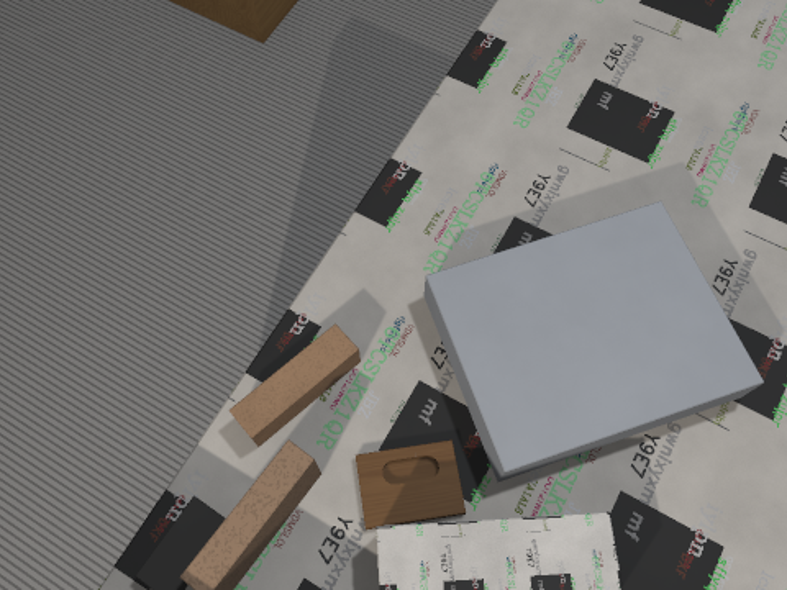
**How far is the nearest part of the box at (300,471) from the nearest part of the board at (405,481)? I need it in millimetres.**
26

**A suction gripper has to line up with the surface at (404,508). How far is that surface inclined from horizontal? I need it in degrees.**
0

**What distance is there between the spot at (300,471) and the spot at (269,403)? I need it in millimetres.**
63

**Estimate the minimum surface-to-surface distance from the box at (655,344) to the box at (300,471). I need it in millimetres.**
117

